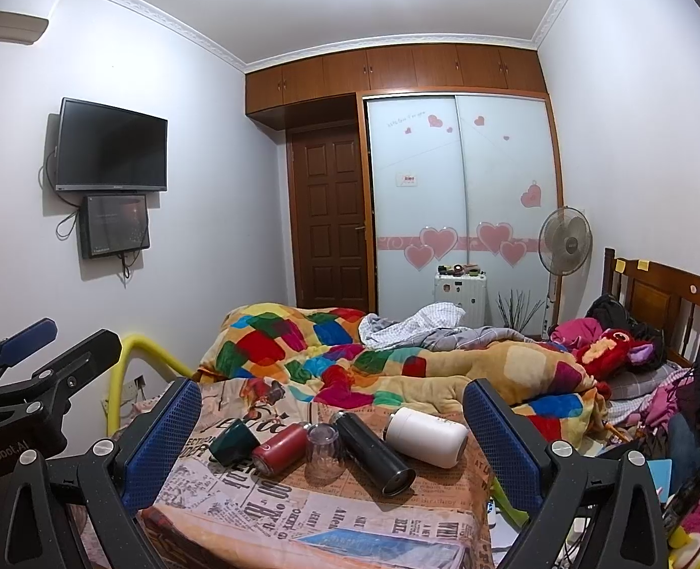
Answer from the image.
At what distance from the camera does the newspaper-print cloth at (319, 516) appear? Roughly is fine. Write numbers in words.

Thirty-eight centimetres

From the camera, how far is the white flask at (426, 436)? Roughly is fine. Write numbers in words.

Forty-six centimetres

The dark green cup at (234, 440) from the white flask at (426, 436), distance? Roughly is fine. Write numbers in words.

Thirty-four centimetres

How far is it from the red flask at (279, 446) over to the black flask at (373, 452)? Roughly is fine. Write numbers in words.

Sixteen centimetres

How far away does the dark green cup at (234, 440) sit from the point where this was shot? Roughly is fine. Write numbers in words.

Forty-nine centimetres

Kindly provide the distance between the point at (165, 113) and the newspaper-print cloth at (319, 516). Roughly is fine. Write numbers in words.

Two hundred six centimetres

